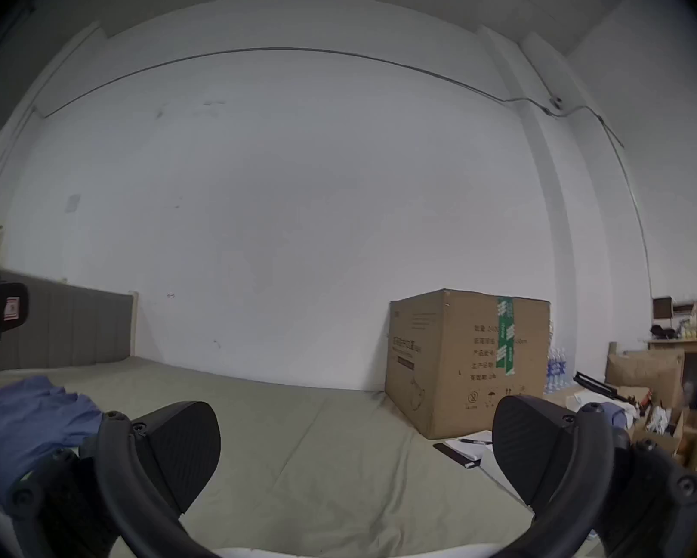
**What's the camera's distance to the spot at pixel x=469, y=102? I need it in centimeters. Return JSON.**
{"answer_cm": 176.6}

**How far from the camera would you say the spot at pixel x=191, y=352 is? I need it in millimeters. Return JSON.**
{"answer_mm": 1140}

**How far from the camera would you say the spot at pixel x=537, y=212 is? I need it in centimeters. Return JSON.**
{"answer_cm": 166.6}

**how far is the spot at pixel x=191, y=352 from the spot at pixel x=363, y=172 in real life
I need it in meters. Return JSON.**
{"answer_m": 1.476}

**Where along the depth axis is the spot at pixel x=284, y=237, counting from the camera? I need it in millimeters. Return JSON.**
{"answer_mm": 1317}

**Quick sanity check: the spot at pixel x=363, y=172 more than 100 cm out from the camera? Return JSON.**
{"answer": true}

